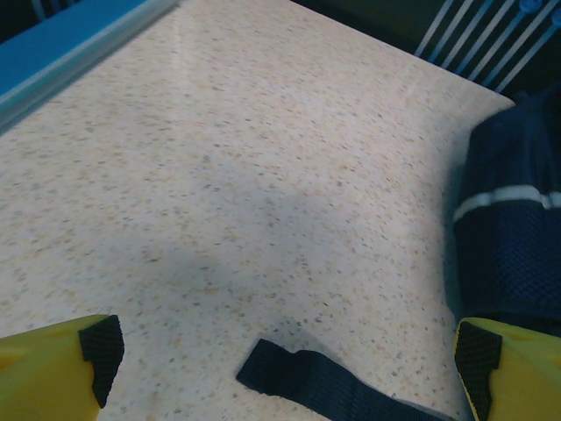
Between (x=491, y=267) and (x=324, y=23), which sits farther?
(x=324, y=23)

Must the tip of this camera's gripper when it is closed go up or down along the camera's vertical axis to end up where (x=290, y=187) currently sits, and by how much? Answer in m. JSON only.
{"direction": "up", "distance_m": 0.051}

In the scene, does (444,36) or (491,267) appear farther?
(444,36)

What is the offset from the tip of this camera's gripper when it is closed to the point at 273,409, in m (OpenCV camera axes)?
(-0.005, 0.068, 0.080)

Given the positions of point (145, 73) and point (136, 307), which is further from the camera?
point (145, 73)

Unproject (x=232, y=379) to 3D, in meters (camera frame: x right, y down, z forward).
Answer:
(-0.025, 0.088, 0.177)

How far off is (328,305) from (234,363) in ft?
0.216

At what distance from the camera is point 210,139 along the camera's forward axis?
263 mm

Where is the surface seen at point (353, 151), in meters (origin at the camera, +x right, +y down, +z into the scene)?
(0.063, -0.050, 0.292)

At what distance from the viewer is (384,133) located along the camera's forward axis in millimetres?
315

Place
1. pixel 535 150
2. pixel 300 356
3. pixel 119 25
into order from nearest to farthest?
pixel 300 356 → pixel 535 150 → pixel 119 25

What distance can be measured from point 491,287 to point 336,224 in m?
0.102

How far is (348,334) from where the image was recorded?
0.204 m

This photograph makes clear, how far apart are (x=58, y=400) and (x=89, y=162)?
0.625ft

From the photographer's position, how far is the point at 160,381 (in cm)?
16.9

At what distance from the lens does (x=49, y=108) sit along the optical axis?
0.245 metres

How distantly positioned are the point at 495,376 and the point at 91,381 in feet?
0.311

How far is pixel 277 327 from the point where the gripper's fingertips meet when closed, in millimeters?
109

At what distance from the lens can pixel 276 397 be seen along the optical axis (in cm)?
17.7

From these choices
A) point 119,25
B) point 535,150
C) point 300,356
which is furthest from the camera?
point 119,25

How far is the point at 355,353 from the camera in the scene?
0.652 feet

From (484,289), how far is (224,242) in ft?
0.511

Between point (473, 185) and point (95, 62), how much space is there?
12.33 inches

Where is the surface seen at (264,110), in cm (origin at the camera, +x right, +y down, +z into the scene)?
(-1.4, -8.5, 29.4)

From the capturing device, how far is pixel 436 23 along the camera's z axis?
39.5 cm

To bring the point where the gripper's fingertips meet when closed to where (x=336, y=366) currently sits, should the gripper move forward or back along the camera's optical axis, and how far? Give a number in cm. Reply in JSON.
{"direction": "forward", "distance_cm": 7.9}

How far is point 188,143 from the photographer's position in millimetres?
255
